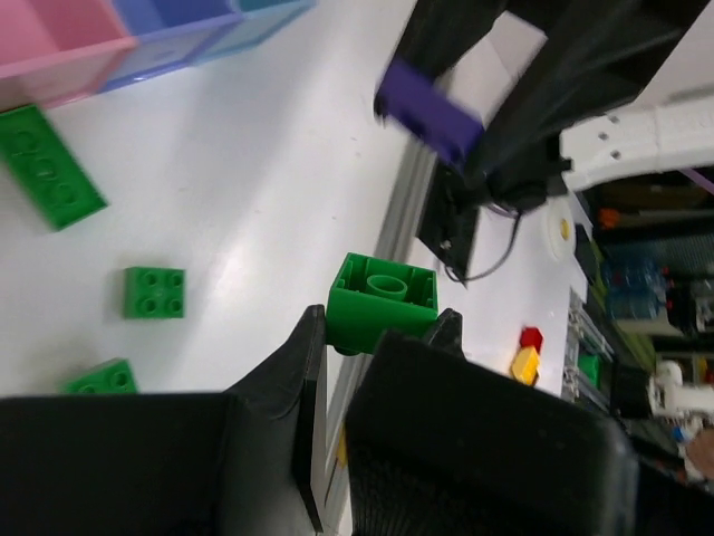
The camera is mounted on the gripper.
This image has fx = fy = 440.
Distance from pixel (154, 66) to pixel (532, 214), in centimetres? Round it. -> about 65 centimetres
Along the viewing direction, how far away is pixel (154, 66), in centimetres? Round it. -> about 28 centimetres
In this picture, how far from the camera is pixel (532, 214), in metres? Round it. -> about 0.76 metres
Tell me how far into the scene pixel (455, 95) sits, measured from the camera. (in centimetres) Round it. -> about 58 centimetres
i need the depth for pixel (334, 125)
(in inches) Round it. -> about 17 inches
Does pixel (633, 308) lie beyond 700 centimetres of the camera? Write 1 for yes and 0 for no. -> 0
